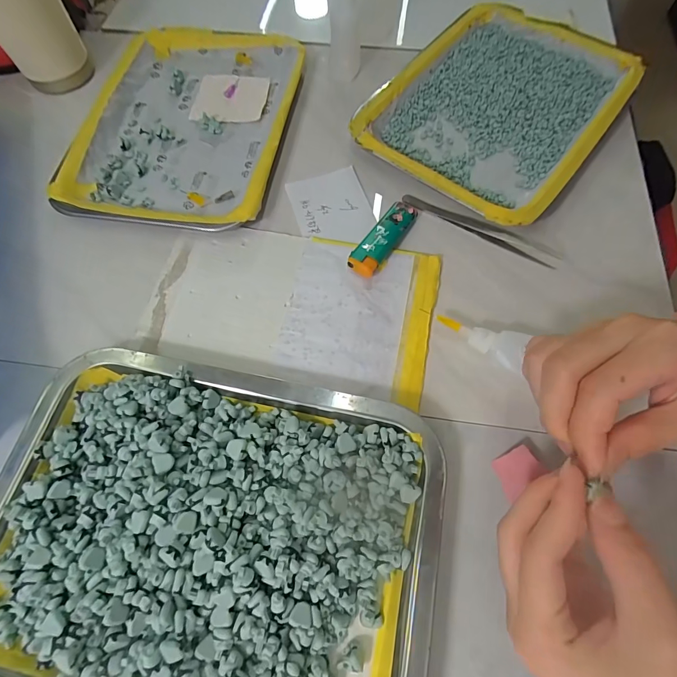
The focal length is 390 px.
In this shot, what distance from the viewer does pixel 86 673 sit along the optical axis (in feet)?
0.65

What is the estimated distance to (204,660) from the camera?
0.20 meters

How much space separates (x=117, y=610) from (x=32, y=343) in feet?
0.68

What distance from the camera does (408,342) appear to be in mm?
287

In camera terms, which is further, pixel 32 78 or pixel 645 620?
pixel 32 78

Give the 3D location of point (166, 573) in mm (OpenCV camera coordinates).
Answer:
(-91, 124, 208)

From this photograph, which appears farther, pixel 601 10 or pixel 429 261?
pixel 601 10

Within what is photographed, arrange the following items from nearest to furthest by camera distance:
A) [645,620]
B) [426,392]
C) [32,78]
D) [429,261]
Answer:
[645,620]
[426,392]
[429,261]
[32,78]

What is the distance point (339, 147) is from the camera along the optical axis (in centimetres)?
38.1

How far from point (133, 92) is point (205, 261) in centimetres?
23.4

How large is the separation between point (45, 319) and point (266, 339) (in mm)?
177

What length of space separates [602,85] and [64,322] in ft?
1.77

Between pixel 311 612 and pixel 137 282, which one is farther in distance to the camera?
pixel 137 282

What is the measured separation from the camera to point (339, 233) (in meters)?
0.33

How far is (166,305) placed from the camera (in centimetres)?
30.6

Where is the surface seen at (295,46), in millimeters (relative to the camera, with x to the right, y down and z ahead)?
(-45, -309, 416)

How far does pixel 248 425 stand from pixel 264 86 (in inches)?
14.15

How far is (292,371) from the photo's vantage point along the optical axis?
0.918 ft

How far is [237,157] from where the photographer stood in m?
0.37

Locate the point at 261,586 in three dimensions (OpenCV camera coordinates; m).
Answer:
(-0.041, 0.133, 0.212)

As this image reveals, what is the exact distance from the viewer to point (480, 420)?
26.5cm

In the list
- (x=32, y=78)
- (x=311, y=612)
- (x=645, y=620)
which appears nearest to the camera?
(x=645, y=620)

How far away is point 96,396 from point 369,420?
17.7cm
